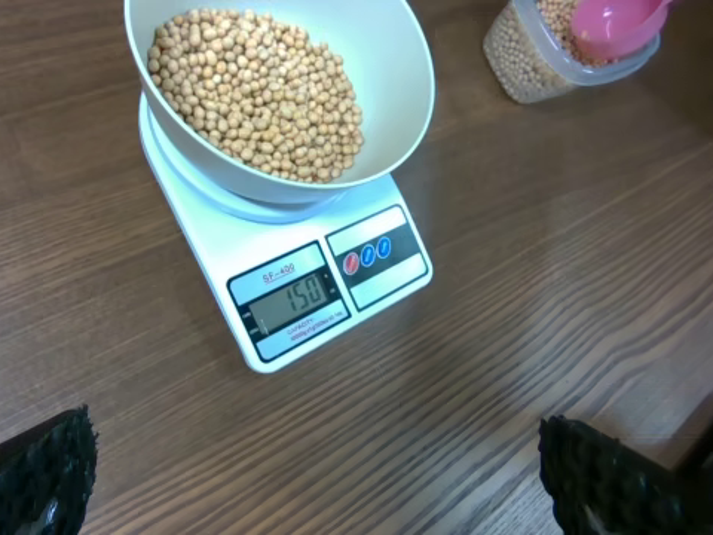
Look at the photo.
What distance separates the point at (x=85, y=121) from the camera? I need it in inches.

about 11.4 in

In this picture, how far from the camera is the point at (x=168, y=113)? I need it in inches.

about 8.0 in

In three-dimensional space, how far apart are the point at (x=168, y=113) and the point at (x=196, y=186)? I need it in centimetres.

about 7.2 cm

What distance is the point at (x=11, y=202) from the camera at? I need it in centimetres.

about 25.9 cm

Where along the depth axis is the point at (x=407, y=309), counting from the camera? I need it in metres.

about 0.354 m

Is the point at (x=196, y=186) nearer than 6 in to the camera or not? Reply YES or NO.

NO

